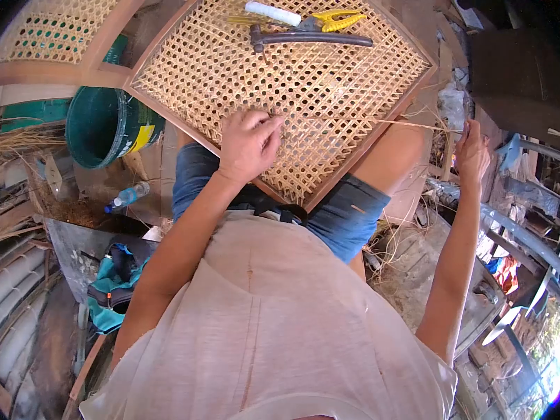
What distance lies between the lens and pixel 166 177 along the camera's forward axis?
0.83 metres

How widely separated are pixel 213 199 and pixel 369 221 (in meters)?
0.32

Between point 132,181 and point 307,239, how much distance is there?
90.2 centimetres

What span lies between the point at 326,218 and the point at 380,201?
0.12 m

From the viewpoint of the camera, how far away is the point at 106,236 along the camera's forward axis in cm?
74.6

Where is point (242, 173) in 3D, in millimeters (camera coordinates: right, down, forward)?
(-59, -58, 333)

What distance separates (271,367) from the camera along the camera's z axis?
0.16m

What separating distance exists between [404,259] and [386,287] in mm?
193

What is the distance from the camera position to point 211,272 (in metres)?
0.26

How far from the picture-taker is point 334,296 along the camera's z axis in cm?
27.4

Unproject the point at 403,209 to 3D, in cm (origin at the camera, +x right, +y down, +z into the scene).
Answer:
(59.4, -1.2, 91.9)

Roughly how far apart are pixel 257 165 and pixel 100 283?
2.438 ft

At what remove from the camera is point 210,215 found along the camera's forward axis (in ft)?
1.03

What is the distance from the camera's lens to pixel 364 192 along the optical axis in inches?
15.82

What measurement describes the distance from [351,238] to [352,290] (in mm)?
165

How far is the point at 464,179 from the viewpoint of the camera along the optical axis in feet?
1.00

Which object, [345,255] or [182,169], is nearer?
[345,255]

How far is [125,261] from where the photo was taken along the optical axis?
24.55 inches

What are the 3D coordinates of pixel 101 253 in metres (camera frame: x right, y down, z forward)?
(-0.857, 0.194, 0.757)
